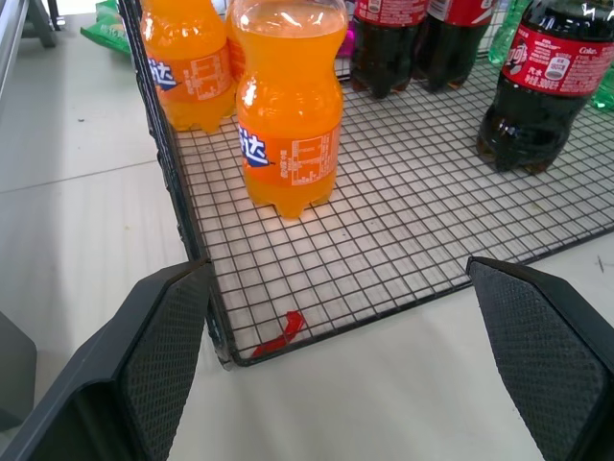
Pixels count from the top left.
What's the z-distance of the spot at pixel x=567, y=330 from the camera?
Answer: 6.6 centimetres.
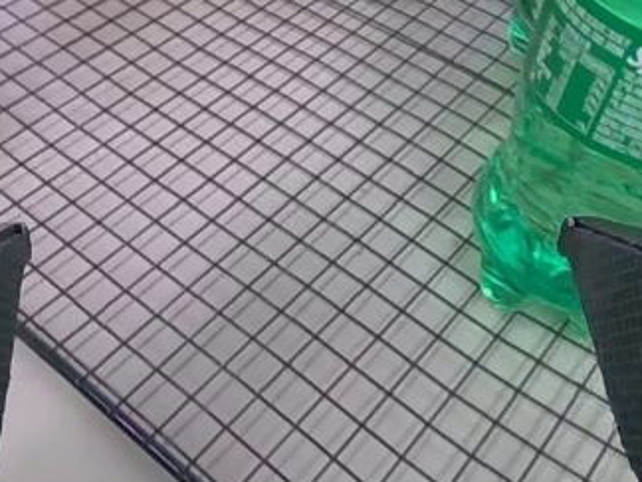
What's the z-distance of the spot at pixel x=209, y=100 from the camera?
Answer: 28.3 centimetres.
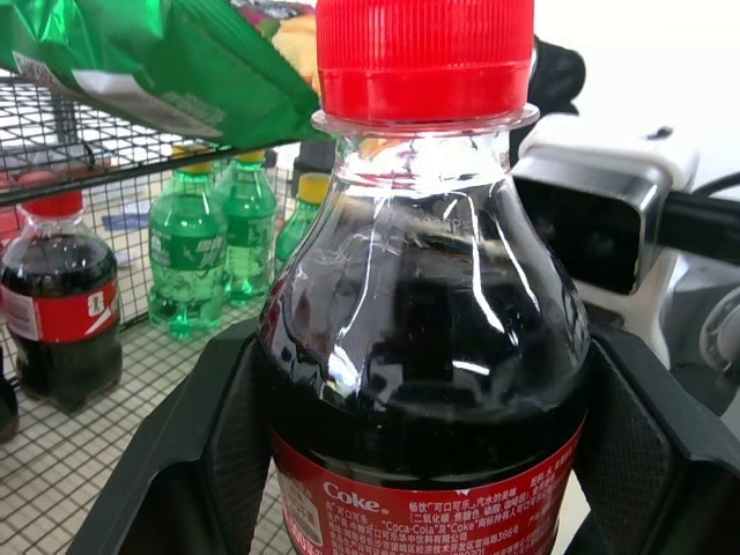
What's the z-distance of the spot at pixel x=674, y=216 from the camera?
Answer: 11.4 centimetres.
